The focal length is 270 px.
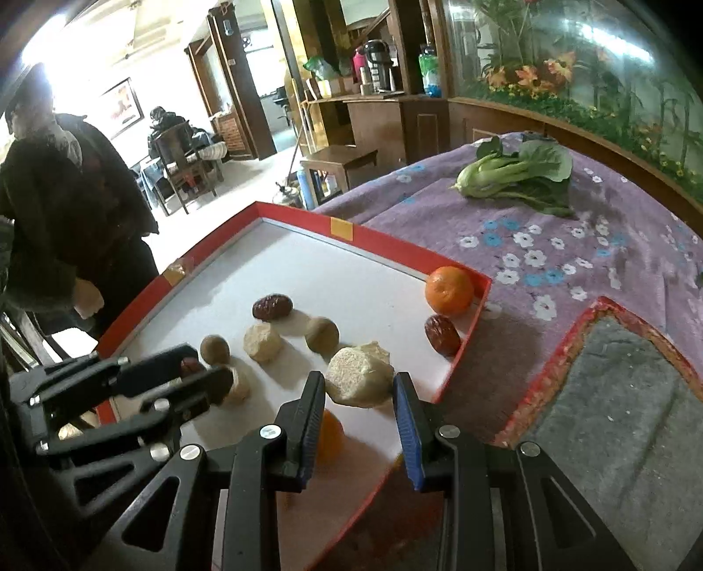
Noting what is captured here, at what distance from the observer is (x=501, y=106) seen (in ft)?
2.73

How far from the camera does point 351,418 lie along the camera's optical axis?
5.82 inches

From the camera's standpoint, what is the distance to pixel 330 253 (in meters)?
0.24

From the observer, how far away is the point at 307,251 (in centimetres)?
24.7

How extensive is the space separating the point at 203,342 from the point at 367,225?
20.2 centimetres

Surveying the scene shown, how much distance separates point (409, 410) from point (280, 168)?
3.09m

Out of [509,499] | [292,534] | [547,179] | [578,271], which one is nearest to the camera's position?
[509,499]

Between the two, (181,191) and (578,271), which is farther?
(181,191)

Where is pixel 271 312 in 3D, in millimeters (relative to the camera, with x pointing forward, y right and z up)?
(189, -60, -1)

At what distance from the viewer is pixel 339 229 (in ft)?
0.77

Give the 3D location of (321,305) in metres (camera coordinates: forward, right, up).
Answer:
(0.204, -0.025, 0.005)

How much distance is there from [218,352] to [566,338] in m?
0.25

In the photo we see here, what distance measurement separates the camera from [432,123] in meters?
1.12

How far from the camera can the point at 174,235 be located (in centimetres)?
214.5

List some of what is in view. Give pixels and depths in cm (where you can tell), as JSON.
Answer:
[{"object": "pale chunk", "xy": [358, 380], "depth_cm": 11.2}, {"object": "red-rimmed white tray", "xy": [378, 244], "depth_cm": 22.0}, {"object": "red-edged grey mat", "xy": [624, 395]}]

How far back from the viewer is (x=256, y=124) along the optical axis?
274.5 cm

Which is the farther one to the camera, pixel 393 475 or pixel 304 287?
pixel 304 287
